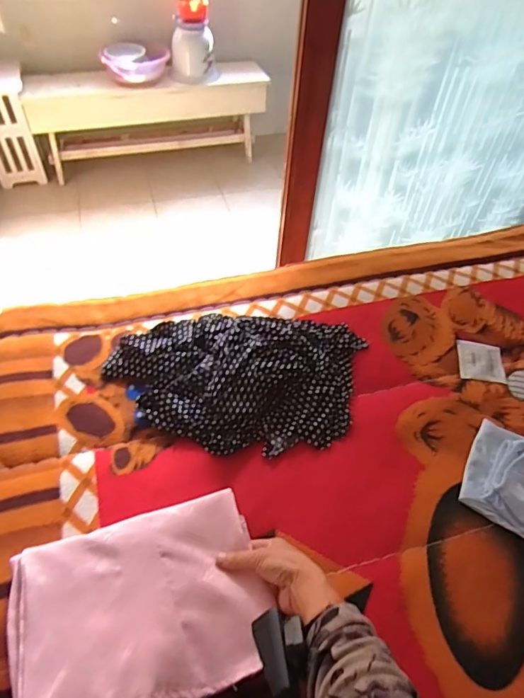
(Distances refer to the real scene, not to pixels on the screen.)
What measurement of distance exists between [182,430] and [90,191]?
1649 mm

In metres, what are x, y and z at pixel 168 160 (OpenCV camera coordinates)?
(-0.428, -0.867, 2.063)

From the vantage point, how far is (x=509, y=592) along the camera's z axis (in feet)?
1.739

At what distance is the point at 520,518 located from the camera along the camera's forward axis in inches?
22.52

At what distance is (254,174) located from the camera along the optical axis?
2130 millimetres

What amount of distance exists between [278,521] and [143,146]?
75.84 inches

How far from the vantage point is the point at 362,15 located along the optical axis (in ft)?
2.597

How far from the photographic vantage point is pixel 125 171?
2012 mm

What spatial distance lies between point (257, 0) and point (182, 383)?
1729mm

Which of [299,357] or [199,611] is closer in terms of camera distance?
[199,611]

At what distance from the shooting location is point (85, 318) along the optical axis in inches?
30.51

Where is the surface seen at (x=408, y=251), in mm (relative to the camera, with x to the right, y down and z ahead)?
(307, -203, 938)

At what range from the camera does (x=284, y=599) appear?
47.0cm

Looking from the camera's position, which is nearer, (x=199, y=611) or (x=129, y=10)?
(x=199, y=611)

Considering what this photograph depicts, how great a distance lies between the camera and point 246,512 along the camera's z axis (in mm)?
559

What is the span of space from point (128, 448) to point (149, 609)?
21.6cm

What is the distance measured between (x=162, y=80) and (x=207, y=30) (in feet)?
0.849

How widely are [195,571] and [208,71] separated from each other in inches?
77.16

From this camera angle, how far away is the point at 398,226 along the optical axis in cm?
118.0

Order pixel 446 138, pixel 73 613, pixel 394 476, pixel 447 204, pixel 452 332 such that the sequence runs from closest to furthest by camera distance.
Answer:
pixel 73 613 → pixel 394 476 → pixel 452 332 → pixel 446 138 → pixel 447 204

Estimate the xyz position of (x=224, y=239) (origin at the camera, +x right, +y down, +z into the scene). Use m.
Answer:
(-0.155, -0.456, 1.871)

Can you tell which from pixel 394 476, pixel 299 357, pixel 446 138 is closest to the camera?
pixel 394 476

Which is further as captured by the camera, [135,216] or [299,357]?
[135,216]
